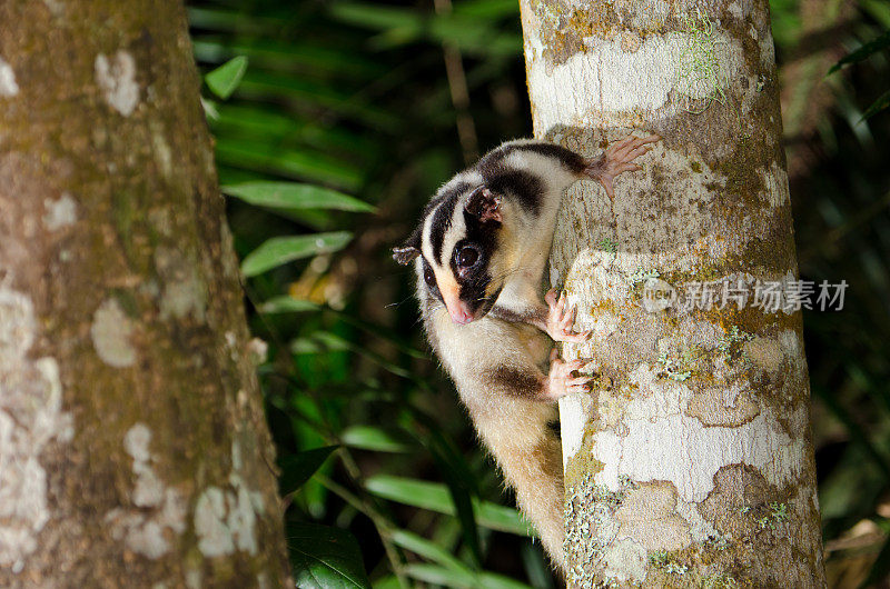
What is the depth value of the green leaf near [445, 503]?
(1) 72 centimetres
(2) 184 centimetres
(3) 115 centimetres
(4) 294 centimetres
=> (1) 72 centimetres
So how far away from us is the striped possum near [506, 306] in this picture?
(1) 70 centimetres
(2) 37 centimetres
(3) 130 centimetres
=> (1) 70 centimetres
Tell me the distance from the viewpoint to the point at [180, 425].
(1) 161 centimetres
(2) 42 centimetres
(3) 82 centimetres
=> (2) 42 centimetres
